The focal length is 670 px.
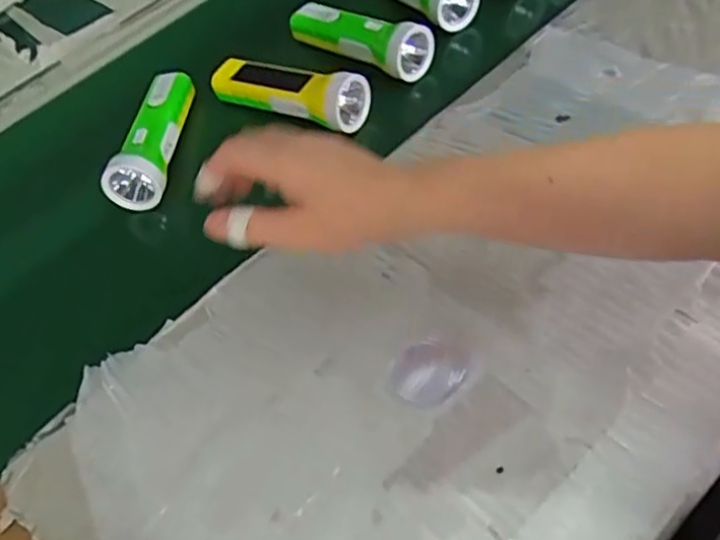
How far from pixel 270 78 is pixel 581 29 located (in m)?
0.29

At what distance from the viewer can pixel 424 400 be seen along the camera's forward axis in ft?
1.46

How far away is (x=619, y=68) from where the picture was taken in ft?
1.95

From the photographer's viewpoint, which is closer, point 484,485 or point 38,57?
point 484,485

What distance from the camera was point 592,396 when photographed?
425mm

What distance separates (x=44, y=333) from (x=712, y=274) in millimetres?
658

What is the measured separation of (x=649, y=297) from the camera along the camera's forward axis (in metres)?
0.46

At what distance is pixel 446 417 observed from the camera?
43.6cm

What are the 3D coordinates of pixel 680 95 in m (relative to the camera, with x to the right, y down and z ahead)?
(0.275, -0.149, 0.576)

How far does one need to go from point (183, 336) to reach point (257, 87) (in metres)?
0.24

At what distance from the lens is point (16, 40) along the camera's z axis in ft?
2.26

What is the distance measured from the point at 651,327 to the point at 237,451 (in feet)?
0.94

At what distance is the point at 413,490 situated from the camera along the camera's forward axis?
1.342ft

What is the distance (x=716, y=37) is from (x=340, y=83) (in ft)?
1.11

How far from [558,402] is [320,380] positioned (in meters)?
0.16

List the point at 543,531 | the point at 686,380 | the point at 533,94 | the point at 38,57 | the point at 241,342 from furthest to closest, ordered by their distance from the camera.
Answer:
the point at 38,57, the point at 533,94, the point at 241,342, the point at 686,380, the point at 543,531

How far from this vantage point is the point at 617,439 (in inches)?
15.88

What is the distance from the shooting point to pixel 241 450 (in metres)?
0.44

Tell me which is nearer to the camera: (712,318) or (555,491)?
(555,491)

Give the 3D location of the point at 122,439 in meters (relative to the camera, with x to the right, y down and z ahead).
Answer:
(-0.160, 0.114, 0.452)

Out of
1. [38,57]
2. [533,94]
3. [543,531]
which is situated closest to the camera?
[543,531]

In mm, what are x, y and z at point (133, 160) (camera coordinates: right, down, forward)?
(-185, -89, 549)
